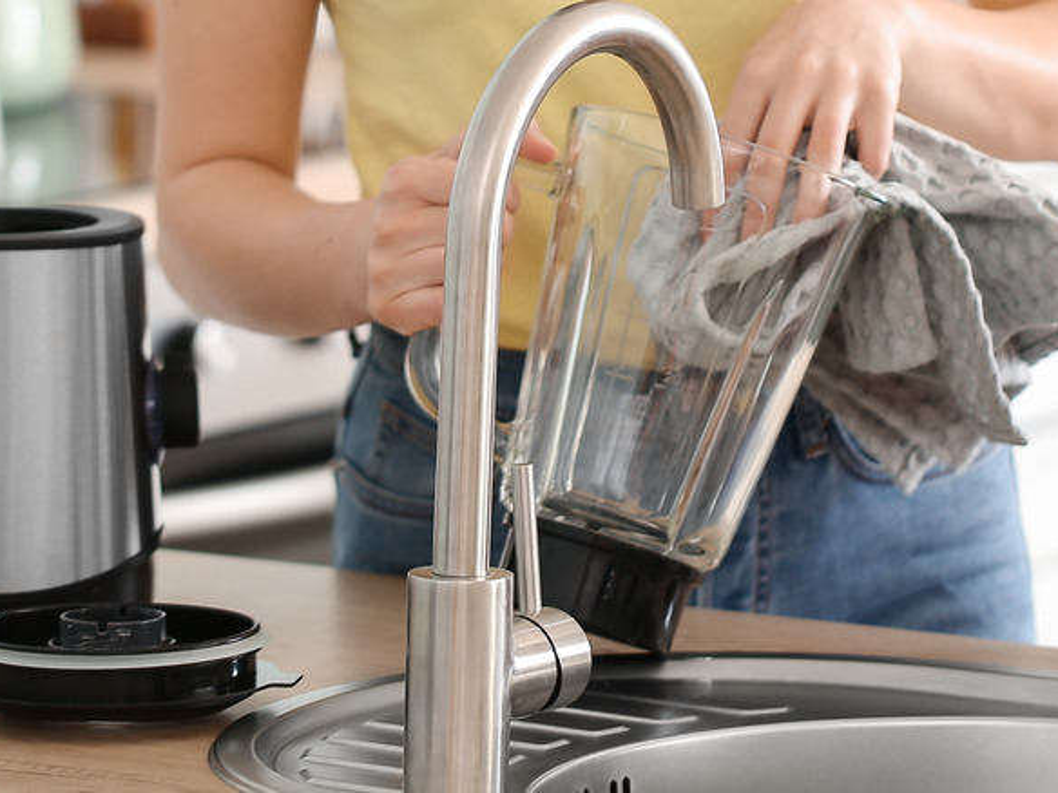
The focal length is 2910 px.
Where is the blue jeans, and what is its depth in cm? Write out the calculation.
Location: (779, 535)
Opposite edges: (339, 453), (1029, 573)
Apparent span = sqrt((1029 - 339)^2 + (573 - 453)^2) = 700 px
True span: about 39.2 cm
Distance from the camera = focal length * true span / apparent span = 2910 * 39.2 / 700 = 163.0 cm
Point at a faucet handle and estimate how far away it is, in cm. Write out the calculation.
Location: (538, 625)
Opposite edges: (517, 464), (553, 707)
Apparent span = sqrt((553 - 517)^2 + (707 - 464)^2) = 246 px
True span: about 9.9 cm
Distance from the camera = focal length * true span / apparent span = 2910 * 9.9 / 246 = 117.1 cm
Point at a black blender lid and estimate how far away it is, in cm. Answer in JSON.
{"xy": [115, 661], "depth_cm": 128.0}
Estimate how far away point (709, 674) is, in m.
1.402
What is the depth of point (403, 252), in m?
1.382
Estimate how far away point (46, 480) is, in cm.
139.8
